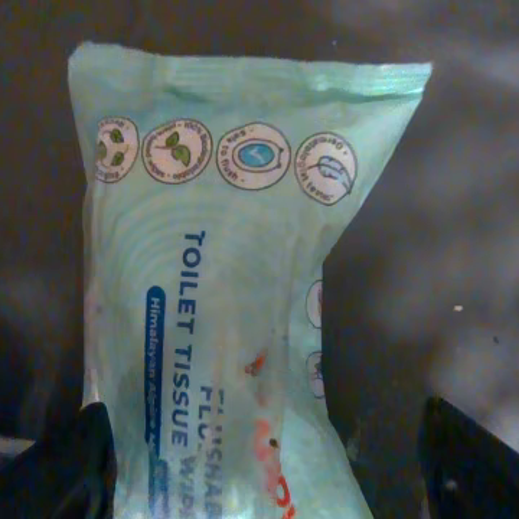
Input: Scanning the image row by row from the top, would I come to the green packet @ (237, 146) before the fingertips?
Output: yes
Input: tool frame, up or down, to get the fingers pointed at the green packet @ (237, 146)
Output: up
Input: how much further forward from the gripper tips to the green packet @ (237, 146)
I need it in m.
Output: 0.020m
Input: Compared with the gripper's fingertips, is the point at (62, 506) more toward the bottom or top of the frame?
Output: bottom
